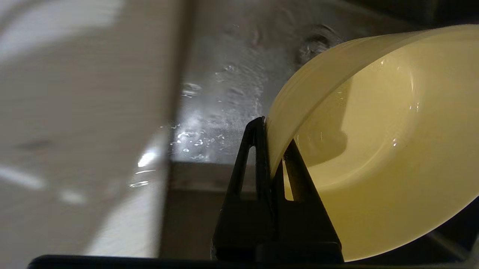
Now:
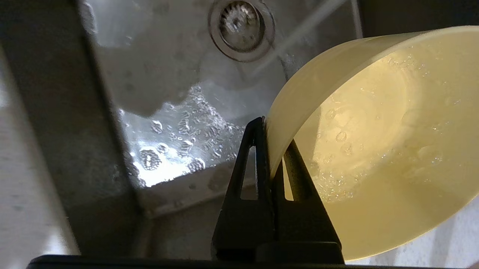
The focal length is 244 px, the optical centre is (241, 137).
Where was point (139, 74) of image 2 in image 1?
[217, 64]
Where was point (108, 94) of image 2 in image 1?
[186, 70]
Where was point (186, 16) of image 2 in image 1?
[278, 32]
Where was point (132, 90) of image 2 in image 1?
[206, 75]
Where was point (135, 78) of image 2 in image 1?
[213, 66]
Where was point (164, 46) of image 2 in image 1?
[248, 49]
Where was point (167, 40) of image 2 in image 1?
[253, 46]
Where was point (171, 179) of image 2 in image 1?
[203, 162]
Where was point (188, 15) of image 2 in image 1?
[280, 32]
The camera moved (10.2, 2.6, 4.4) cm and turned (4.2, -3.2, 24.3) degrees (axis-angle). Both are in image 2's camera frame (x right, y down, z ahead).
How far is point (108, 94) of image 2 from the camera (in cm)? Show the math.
Same point in image 1: (186, 70)
Lens distortion: small
Corrected for the turn = (186, 70) rotated by (-4.2, 3.2, -24.3) degrees = (182, 114)
Parallax in x = 182 − 108 = 74 px
Pixels from centre = 182 − 241 = -59 px
Depth = (focal length × move right − pixels from centre × move ahead) / parallax = (244 × 10.2 − (-59) × 4.4) / 74 = (2488.8 − (-259.6)) / 74 = 2748.4 / 74 = 37.1 cm
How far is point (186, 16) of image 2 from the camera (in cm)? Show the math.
Same point in image 1: (278, 32)
Lens distortion: small
Corrected for the turn = (278, 32) rotated by (-4.2, 3.2, -24.3) degrees = (248, 43)
Parallax in x = 248 − 186 = 62 px
Pixels from centre = 248 − 241 = 7 px
Depth = (focal length × move right − pixels from centre × move ahead) / parallax = (244 × 10.2 − 7 × 4.4) / 62 = (2488.8 − 30.8) / 62 = 2458 / 62 = 39.6 cm
